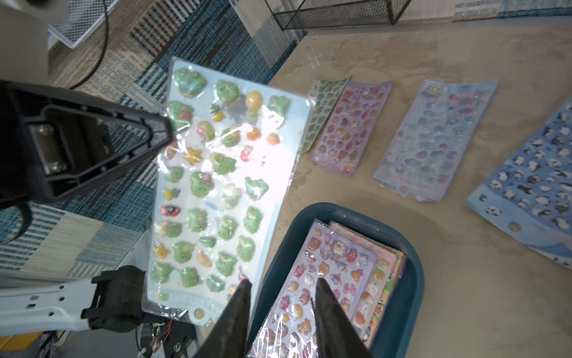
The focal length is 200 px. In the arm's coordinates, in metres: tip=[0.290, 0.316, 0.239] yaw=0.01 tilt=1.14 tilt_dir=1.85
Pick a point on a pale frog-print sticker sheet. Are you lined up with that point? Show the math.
Pale frog-print sticker sheet: at (217, 186)
Where the gripper would land, going straight down: (368, 314)
Offset right in the image: about -0.055 m
Offset up in the image: about 0.070 m
Image right, in the arm's axes = (cos(yaw), sin(yaw)) = (cos(0.01), sin(0.01)) = (1.000, 0.010)
Image up, in the arm's axes = (-sin(yaw), cos(yaw)) = (-0.010, 1.000)
Move = offset right * image right + offset up * image up = -0.055 * (1.000, 0.010) + 0.070 * (-0.010, 1.000) = (-0.056, 0.069) m
New position = tip + move = (0.290, 0.316) + (-0.056, 0.069) = (0.234, 0.385) m
Distance to move = sqrt((-0.056)^2 + 0.069^2) = 0.089 m
Lined up (within 0.02 m)? 0.089 >= 0.02, so no
